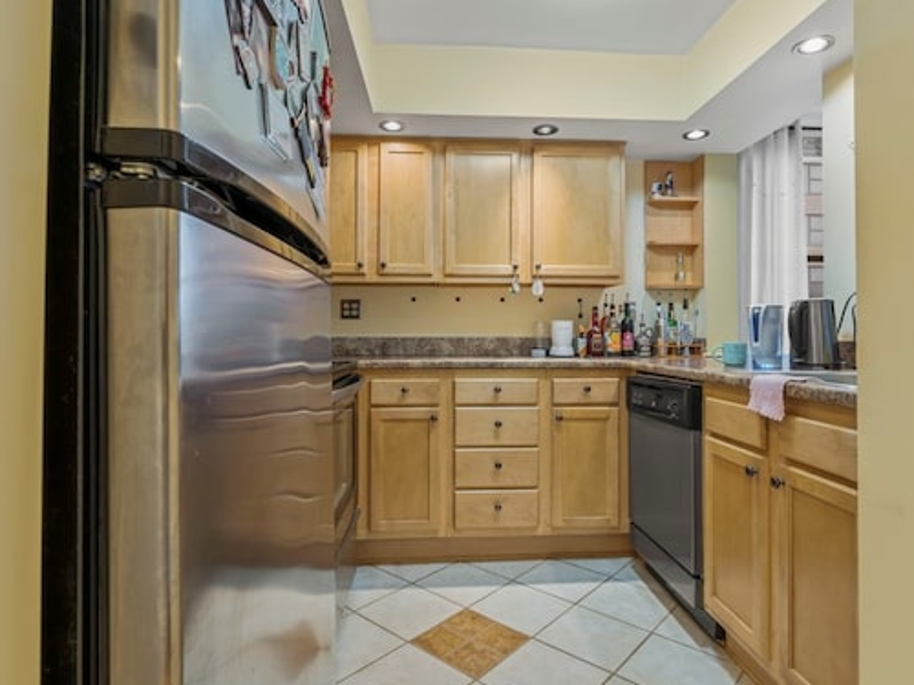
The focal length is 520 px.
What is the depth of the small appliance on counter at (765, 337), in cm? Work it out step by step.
Opposite edges: (766, 304), (765, 370)
Physical size ≈ 26.7 cm
Size in the image = √((766 − 765)² + (370 − 304)²) = 66 px
Distance from the camera = focal length × physical size ÷ size in the image = 520 × 26.7 ÷ 66 = 210.4 cm
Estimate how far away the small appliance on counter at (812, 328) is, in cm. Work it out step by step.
Opposite edges: (812, 298), (812, 368)
Physical size ≈ 28.0 cm
Size in the image = 368 − 298 = 70 px
Distance from the camera = focal length × physical size ÷ size in the image = 520 × 28.0 ÷ 70 = 208.0 cm
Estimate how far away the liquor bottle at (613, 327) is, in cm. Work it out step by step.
Opposite edges: (610, 307), (614, 355)
Physical size ≈ 28.4 cm
Size in the image = √((614 − 610)² + (355 − 307)²) = 48 px
Distance from the camera = focal length × physical size ÷ size in the image = 520 × 28.4 ÷ 48 = 307.7 cm
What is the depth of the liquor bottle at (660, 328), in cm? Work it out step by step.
Opposite edges: (659, 301), (659, 356)
Physical size ≈ 33.6 cm
Size in the image = 356 − 301 = 55 px
Distance from the camera = focal length × physical size ÷ size in the image = 520 × 33.6 ÷ 55 = 317.7 cm
